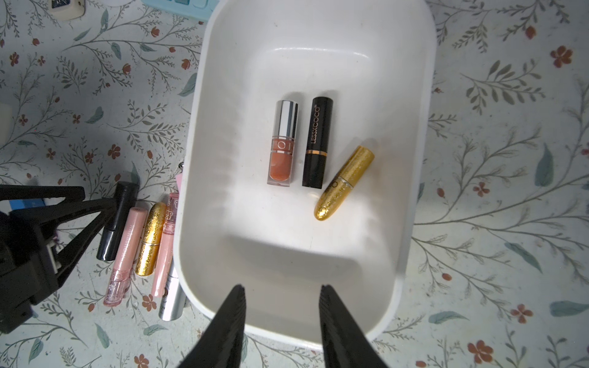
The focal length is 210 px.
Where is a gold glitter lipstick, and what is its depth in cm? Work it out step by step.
Position in the image: (152, 231)
Endpoints: (143, 275), (159, 202)
Span in the image = √((159 − 143)² + (275 − 202)²) = 75 px
Actual span ≈ 7.7 cm
Depth = focal length × actual span ÷ span in the image = 210 × 7.7 ÷ 75 = 21.6 cm
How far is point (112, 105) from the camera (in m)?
0.25
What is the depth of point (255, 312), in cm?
16.6
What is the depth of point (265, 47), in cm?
20.9
